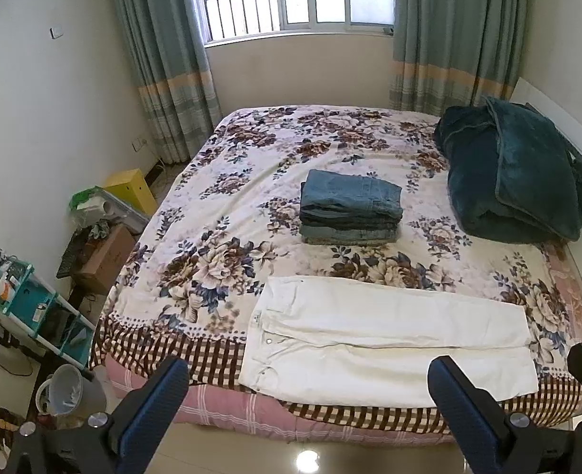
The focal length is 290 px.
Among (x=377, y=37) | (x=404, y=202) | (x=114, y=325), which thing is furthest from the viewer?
(x=377, y=37)

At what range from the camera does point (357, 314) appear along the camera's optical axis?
0.786 m

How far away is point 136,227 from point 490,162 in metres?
1.997

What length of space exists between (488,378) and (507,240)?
1.888ft

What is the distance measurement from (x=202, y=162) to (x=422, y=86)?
147.2cm

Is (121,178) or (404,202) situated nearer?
(404,202)

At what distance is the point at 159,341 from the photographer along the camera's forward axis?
0.775 metres

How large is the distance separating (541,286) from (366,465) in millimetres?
973

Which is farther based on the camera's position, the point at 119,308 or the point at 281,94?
the point at 281,94

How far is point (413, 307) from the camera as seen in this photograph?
787 mm

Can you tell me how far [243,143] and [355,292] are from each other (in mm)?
1066

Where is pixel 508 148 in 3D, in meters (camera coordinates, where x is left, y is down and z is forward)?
(-0.810, -0.368, 0.835)

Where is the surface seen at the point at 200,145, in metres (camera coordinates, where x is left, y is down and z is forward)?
(0.779, -0.803, 2.341)

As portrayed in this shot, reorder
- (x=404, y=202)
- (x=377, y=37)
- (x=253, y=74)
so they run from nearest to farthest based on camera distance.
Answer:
1. (x=404, y=202)
2. (x=377, y=37)
3. (x=253, y=74)

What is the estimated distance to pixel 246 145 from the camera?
4.957 ft

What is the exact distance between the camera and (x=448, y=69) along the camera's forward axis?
1.461m

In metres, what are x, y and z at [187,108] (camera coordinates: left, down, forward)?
(0.841, -1.069, 2.116)

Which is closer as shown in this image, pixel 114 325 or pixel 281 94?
pixel 114 325

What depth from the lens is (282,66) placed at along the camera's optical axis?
74.42 inches

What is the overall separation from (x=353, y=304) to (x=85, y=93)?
2.150 meters

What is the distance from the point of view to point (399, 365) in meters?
0.663

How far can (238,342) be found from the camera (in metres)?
0.755

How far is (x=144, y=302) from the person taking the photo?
0.887 m
